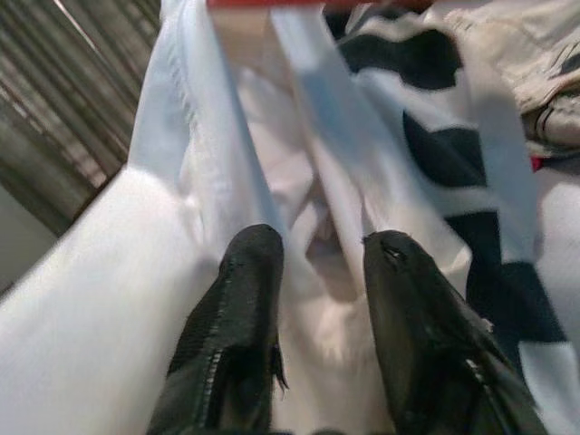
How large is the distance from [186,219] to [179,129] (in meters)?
0.04

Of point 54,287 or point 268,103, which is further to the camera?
point 268,103

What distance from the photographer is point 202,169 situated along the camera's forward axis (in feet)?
0.39

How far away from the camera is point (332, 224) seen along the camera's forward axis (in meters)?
0.15

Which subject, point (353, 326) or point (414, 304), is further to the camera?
point (353, 326)

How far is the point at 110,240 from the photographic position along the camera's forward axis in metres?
0.10

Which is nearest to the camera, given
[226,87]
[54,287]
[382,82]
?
[54,287]

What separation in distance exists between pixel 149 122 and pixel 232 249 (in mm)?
72

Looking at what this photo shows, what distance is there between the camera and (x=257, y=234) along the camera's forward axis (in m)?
0.09

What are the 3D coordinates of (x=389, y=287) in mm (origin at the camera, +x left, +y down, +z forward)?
(-22, 14, 78)

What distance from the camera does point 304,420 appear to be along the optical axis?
0.307ft

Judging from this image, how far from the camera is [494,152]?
0.554ft

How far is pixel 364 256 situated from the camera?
0.321 ft

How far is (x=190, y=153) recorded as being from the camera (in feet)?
0.41

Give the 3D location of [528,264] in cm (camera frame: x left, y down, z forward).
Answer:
(-8.0, 1.3, 11.9)

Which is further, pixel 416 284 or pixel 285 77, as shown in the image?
pixel 285 77

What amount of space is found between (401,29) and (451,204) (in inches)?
4.31

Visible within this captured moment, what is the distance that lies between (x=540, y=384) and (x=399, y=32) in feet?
0.55

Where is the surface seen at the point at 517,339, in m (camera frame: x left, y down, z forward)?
(-0.071, 0.036, 0.112)

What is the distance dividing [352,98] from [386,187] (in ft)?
0.16

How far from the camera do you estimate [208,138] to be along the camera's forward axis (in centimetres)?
12.2

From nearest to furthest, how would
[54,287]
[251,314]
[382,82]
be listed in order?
[251,314] → [54,287] → [382,82]

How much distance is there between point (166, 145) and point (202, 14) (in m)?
0.06
